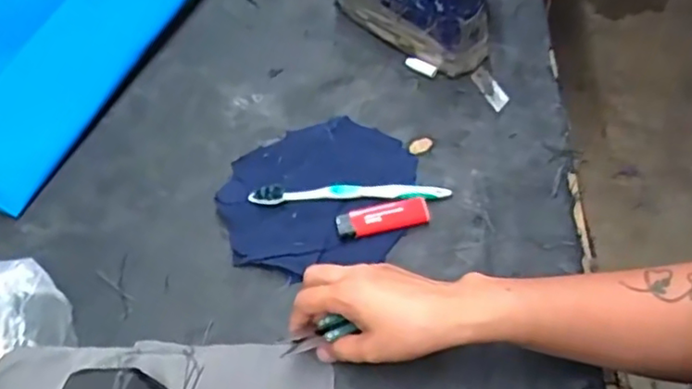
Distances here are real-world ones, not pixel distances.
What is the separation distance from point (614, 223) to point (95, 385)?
53.87 inches

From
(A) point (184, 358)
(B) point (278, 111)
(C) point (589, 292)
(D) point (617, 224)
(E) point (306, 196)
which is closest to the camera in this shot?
(C) point (589, 292)

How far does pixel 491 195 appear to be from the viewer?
553 millimetres

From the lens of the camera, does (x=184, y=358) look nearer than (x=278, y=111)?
Yes

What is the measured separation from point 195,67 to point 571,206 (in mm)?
429

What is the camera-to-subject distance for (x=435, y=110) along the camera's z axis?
629 millimetres

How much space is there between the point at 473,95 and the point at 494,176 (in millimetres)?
112

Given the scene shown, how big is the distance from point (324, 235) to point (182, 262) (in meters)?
0.129

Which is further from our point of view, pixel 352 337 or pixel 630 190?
pixel 630 190

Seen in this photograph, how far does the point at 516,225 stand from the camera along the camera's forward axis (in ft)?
1.753

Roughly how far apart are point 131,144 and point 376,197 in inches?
10.46

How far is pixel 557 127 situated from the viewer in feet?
1.972

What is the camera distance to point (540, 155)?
1.909 feet

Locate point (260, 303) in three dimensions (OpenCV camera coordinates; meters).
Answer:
(-0.070, 0.089, 0.516)

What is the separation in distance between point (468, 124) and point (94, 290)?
0.376 meters

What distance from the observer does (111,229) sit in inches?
22.79

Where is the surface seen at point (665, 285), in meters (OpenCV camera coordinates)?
(0.206, 0.059, 0.404)

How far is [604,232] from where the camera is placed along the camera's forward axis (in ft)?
4.983

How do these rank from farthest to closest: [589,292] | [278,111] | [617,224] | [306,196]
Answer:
[617,224], [278,111], [306,196], [589,292]

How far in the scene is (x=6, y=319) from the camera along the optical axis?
510 millimetres

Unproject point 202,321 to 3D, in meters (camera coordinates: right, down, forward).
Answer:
(-0.117, 0.103, 0.512)

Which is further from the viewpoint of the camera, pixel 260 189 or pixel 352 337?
pixel 260 189

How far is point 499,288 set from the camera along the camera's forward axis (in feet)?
1.408
